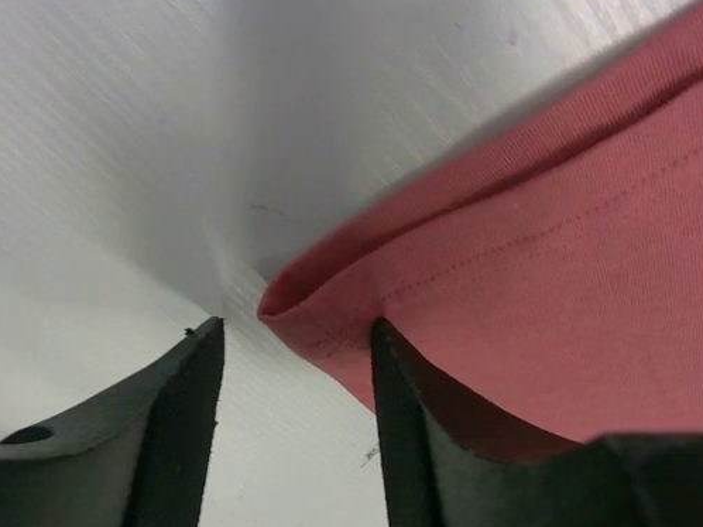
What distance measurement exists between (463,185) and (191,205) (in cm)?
6.3

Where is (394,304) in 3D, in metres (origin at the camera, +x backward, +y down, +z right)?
(-0.145, 0.011, 0.011)

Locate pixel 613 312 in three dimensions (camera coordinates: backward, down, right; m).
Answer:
(-0.144, 0.013, 0.067)

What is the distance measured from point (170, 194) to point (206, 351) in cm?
3.8

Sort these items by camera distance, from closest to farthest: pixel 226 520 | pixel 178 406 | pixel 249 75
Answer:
1. pixel 178 406
2. pixel 249 75
3. pixel 226 520

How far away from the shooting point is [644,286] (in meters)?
0.139

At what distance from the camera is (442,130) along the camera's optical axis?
0.116 m

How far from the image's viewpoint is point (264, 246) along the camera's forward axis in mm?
136

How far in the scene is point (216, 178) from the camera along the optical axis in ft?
0.410

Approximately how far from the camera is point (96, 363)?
0.543ft

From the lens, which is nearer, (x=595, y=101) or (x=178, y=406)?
(x=178, y=406)

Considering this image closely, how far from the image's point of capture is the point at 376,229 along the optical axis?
0.431 feet

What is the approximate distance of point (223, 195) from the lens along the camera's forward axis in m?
0.128

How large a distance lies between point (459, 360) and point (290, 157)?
0.248ft

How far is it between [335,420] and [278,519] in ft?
0.228

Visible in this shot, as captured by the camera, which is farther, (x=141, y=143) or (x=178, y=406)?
(x=141, y=143)

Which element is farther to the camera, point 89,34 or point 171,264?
point 171,264

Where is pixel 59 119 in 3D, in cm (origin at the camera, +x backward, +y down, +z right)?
(-11.7, -3.2, -6.4)

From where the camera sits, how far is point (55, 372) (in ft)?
0.555

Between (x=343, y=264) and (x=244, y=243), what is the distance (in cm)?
2.5

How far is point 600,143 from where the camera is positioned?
116mm

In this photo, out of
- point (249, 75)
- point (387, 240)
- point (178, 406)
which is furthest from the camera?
point (387, 240)

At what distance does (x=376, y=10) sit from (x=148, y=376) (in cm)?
8.1
